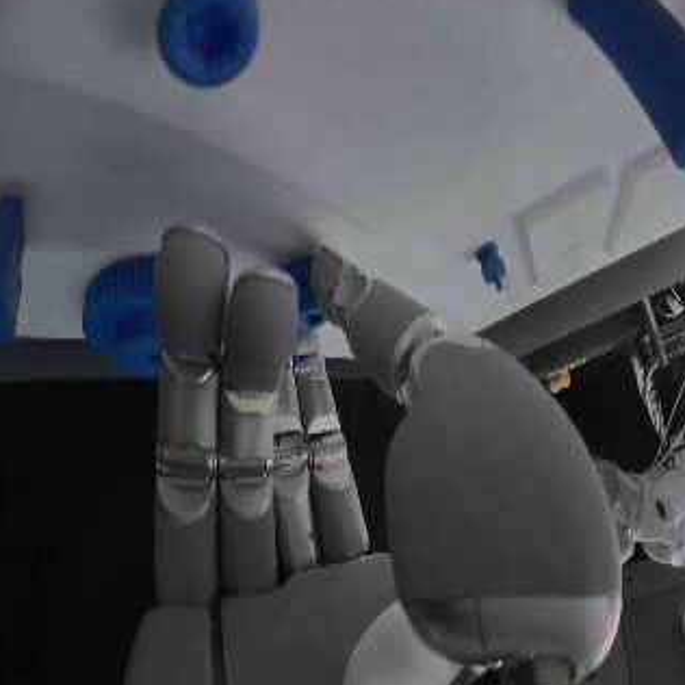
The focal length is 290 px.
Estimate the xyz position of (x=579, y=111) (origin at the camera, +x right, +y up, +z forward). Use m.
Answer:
(0.078, 0.067, 0.069)

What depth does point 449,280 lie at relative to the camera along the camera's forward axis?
0.175m

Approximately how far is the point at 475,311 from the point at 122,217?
0.801 feet

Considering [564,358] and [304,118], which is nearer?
[304,118]

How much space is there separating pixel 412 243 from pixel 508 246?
0.065 metres

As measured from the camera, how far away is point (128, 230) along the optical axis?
0.078 metres

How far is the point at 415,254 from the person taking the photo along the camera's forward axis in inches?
5.48

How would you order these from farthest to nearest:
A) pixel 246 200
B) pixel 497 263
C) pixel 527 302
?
pixel 527 302 → pixel 497 263 → pixel 246 200

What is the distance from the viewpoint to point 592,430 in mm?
1863

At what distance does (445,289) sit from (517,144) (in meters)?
0.106

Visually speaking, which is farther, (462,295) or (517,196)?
(462,295)

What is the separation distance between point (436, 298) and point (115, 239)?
179mm

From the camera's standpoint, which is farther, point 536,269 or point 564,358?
point 564,358

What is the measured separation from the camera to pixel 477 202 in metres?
0.111

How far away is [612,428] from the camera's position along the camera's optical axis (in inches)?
69.22

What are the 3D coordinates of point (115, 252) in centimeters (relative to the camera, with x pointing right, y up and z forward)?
(-7.7, 2.6, 8.2)

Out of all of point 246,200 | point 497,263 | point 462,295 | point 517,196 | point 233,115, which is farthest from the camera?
point 462,295

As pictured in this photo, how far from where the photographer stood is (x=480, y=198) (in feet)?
0.355

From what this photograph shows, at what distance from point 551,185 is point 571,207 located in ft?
0.069

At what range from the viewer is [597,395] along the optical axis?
1.920m

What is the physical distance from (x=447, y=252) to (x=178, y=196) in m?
0.122

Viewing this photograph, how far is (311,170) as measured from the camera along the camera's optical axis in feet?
0.262

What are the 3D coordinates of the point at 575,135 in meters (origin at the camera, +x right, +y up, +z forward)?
(0.084, 0.066, 0.079)
